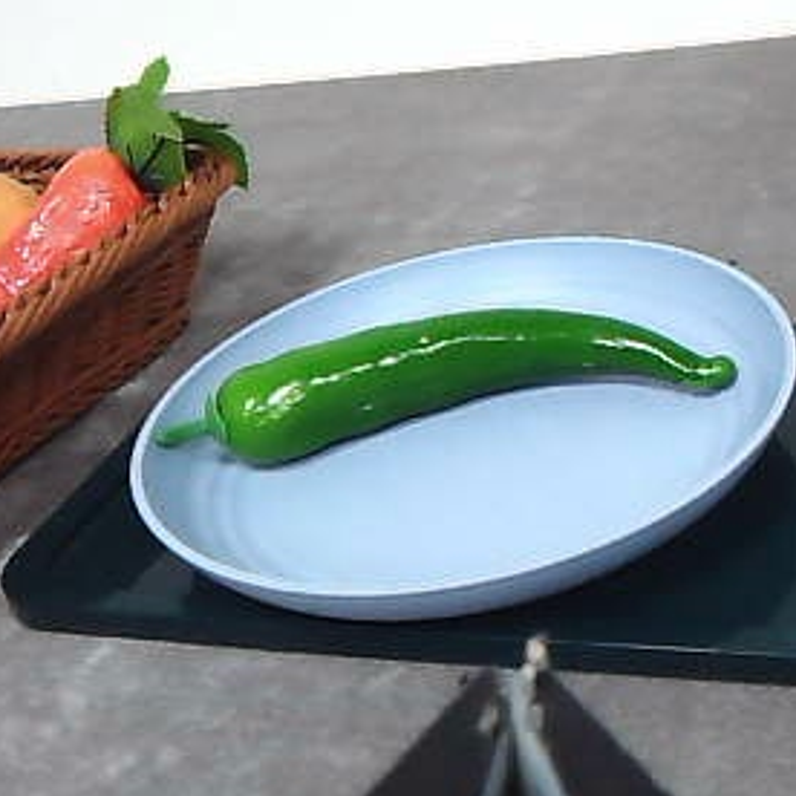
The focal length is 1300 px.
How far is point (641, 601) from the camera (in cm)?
33.3
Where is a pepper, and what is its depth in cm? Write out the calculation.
Location: (321, 396)
Opposite edges: (202, 415), (665, 337)
Apparent size = sqrt((665 - 202)**2 + (415 - 337)**2) = 470 px
True size ~ 14.7 cm
Depth = focal length * true size / apparent size = 1300 * 14.7 / 470 = 40.7 cm
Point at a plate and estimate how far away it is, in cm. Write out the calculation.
Location: (500, 500)
Opposite edges: (140, 512), (794, 348)
Apparent size = sqrt((794 - 140)**2 + (512 - 348)**2) = 674 px
True size ~ 19.1 cm
Depth = focal length * true size / apparent size = 1300 * 19.1 / 674 = 36.8 cm
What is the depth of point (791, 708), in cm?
29.7
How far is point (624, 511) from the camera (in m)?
0.360
